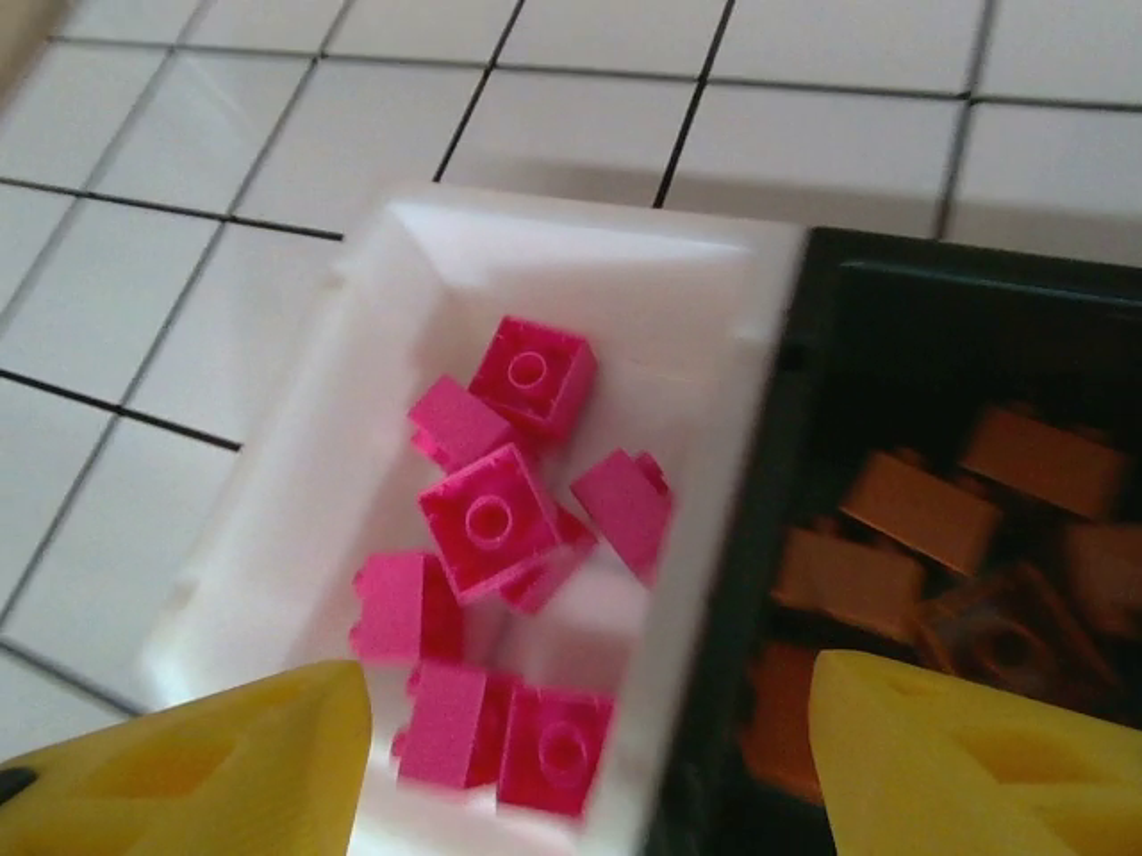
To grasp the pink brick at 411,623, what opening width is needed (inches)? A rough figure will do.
1 in wide.
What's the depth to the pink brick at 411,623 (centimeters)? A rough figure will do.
It's 20 cm away.
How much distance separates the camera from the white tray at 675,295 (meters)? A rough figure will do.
The depth is 0.19 m.
